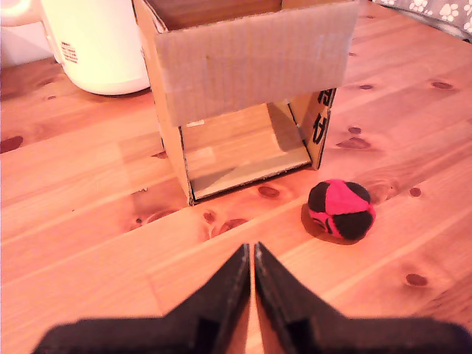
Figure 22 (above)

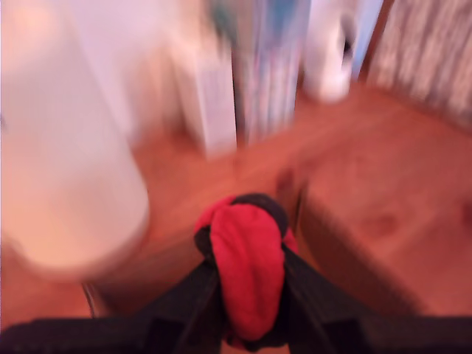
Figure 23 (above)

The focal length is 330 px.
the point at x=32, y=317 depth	36.3 centimeters
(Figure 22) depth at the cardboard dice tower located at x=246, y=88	25.4 centimeters
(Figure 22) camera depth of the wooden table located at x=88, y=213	33.7 centimeters
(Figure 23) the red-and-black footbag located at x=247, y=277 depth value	8.9 centimeters
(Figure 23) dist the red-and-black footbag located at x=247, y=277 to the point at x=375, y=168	46.1 centimeters
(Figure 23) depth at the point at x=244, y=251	9.0 centimeters
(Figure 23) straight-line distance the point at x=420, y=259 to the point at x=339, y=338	38.3 centimeters
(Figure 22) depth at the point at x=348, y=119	43.2 centimeters
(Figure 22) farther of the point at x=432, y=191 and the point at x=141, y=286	the point at x=432, y=191
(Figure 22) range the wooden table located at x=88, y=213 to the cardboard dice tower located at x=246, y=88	20.5 centimeters
